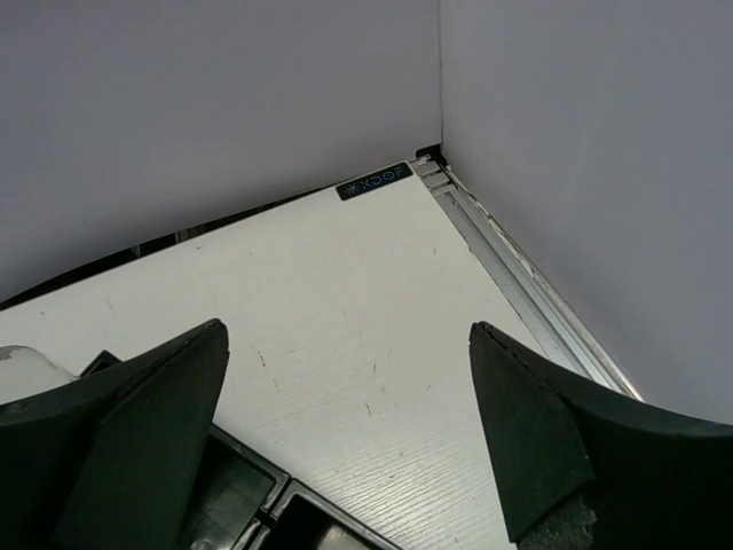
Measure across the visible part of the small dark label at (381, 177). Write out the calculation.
Real span ≈ 10.9 cm
Endpoints: (339, 193), (409, 168)
Span in pixels = √((409 − 339)² + (193 − 168)²) = 74 px
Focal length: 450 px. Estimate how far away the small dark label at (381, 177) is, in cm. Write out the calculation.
Distance = focal length × real span ÷ span in pixels = 450 × 10.9 ÷ 74 = 66.3 cm
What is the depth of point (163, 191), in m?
0.600
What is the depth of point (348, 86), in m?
0.562
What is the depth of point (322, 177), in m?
0.658
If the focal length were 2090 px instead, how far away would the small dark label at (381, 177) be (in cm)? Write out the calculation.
Distance = focal length × real span ÷ span in pixels = 2090 × 10.9 ÷ 74 = 307.9 cm
